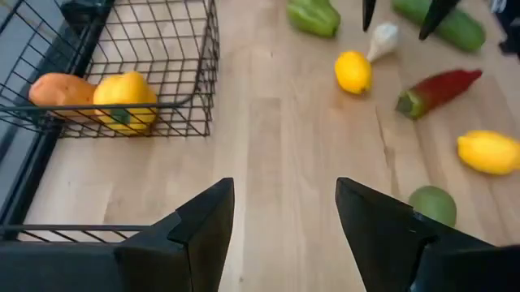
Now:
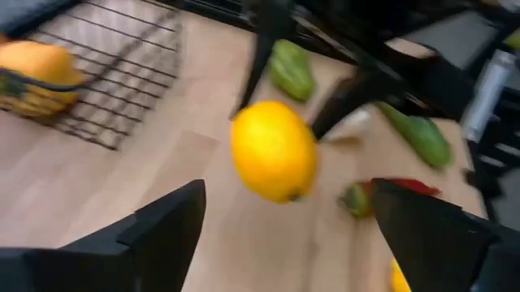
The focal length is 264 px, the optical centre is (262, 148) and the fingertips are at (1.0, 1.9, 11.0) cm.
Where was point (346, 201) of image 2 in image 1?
[401, 110]
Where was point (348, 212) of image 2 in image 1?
[407, 118]
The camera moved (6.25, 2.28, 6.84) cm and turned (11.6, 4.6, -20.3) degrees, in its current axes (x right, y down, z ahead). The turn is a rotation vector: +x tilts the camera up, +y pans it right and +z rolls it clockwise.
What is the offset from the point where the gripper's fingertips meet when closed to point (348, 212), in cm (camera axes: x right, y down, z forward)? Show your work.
In image 1: (407, 118)
Lens distortion: small
Without the rotation = (407, 118) rotated by (-11.6, -4.6, 20.3) degrees = (375, 218)
Disparity in x = 375 - 348 = 27 px
Pixels from centre = 375 - 262 = 113 px
Depth = (focal length × move right - pixels from centre × move ahead) / disparity = (264 × 6.25 - 113 × 6.84) / 27 = (1650 - 772.92) / 27 = 877.08 / 27 = 32.5 cm
Right of the camera ≈ 10.8 cm
Down from the camera ≈ 8.0 cm
Offset = (right, down, depth) - fingertips = (10.8, 8.0, 32.5) - (1.0, 1.9, 11.0) = (9.8, 6.1, 21.5) cm
Between the fingers? no
